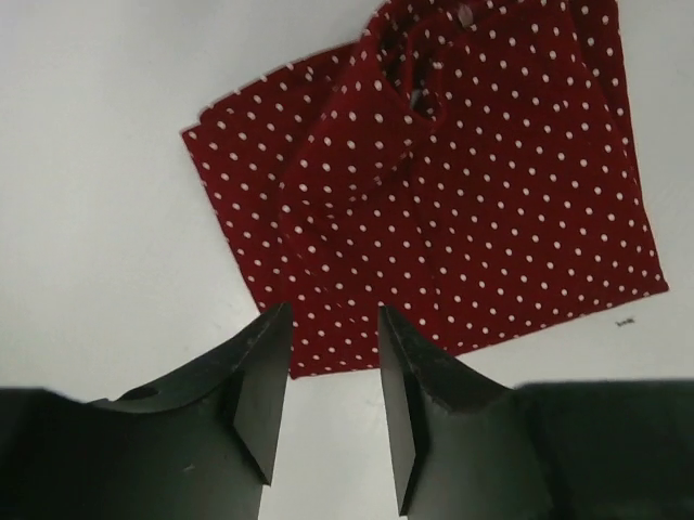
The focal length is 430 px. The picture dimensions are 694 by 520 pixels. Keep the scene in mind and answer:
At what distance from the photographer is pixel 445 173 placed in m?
0.26

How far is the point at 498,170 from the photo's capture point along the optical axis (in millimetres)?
255

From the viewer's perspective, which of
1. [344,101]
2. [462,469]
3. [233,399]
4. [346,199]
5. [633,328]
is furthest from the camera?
[633,328]

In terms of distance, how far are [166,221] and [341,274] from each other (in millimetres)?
122

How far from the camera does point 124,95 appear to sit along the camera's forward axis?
26.6 cm

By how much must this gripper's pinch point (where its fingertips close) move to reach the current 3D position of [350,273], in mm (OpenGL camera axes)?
(6, 12, -114)

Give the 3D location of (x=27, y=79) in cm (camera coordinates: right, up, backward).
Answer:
(-20.4, 11.8, -26.5)

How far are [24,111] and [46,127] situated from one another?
0.02 meters

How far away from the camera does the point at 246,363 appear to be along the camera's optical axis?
0.298 feet

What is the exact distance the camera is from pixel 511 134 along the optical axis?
0.822 ft

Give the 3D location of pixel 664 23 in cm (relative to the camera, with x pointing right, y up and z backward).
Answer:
(18.8, 14.5, -25.2)

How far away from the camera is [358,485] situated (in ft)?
1.01

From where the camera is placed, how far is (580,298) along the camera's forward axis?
264mm

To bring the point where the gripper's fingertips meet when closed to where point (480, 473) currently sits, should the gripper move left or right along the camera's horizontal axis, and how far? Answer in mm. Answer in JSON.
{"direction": "right", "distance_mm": 20}

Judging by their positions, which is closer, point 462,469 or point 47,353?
point 462,469

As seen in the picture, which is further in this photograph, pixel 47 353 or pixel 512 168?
pixel 47 353

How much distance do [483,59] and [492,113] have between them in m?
0.03

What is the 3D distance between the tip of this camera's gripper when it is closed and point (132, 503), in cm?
10.3

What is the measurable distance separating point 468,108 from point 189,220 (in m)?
0.19

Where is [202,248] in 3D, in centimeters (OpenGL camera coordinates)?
(-9.8, 1.2, -28.1)

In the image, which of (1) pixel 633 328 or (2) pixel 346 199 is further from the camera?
(1) pixel 633 328

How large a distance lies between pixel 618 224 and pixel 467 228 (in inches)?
3.47

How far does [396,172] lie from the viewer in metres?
0.26

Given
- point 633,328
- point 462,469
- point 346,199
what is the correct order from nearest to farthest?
point 462,469 < point 346,199 < point 633,328

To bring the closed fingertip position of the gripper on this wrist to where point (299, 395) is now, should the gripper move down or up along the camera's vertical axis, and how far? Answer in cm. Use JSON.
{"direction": "down", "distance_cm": 7.5}

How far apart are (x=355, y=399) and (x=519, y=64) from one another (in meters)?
0.23

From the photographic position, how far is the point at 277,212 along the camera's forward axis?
257 mm
